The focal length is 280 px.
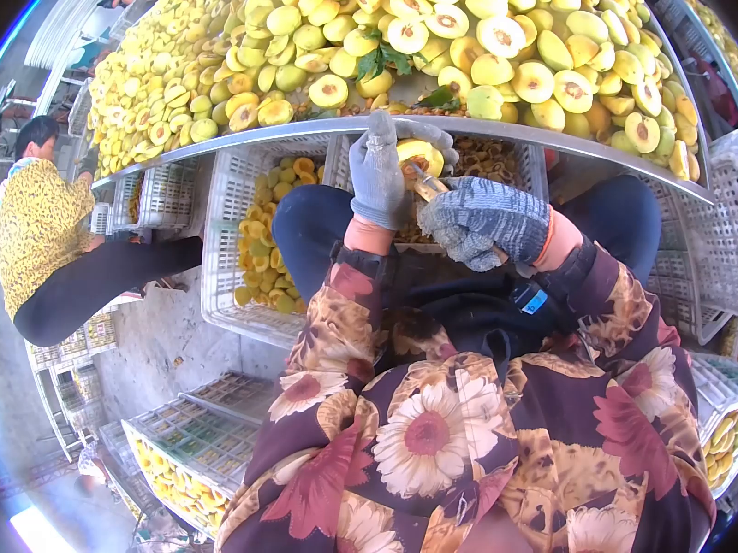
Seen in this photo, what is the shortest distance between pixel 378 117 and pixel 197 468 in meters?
0.71

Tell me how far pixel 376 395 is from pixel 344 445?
0.07 metres

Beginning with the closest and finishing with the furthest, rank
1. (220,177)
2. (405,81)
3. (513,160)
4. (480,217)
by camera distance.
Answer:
(480,217), (405,81), (513,160), (220,177)

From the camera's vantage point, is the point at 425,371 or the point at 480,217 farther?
the point at 425,371

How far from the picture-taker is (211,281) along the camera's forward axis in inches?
27.29

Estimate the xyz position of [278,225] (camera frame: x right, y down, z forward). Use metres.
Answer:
(-0.138, -0.078, 0.416)

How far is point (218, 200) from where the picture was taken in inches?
26.23

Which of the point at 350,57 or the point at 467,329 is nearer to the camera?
the point at 467,329

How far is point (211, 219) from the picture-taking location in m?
0.66

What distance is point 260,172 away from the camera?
2.667 ft

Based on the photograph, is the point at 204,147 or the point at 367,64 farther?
the point at 204,147

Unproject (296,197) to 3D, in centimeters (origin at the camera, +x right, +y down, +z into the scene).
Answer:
(-10.8, -11.7, 40.0)

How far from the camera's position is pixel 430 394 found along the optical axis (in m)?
0.21

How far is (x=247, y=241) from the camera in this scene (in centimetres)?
75.4

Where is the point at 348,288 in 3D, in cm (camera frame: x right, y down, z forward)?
(-2.1, 1.3, 29.6)

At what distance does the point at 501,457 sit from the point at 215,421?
2.669ft

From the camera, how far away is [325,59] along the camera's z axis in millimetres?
376

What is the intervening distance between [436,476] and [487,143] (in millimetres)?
721

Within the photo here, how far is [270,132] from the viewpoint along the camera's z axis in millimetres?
394

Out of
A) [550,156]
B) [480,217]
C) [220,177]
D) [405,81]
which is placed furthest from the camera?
[220,177]

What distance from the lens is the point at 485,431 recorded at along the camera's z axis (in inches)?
6.48

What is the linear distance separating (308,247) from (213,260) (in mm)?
443

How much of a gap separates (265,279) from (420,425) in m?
0.71
